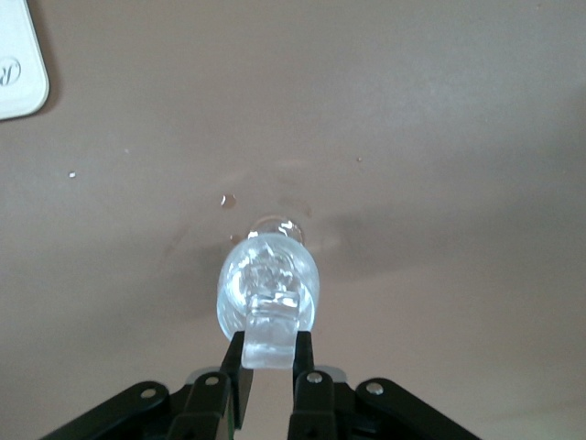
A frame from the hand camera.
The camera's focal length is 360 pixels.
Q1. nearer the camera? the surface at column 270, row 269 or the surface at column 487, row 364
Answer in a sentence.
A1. The closer one is the surface at column 270, row 269.

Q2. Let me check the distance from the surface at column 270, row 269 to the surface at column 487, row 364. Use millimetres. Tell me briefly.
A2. Around 384 mm.

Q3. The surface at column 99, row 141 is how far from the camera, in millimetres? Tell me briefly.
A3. Roughly 397 mm from the viewpoint.

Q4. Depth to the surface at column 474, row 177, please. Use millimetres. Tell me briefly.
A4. Approximately 412 mm.

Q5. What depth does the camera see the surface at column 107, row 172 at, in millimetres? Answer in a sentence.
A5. I'd say 402 mm.

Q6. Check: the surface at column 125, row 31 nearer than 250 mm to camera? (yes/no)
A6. No

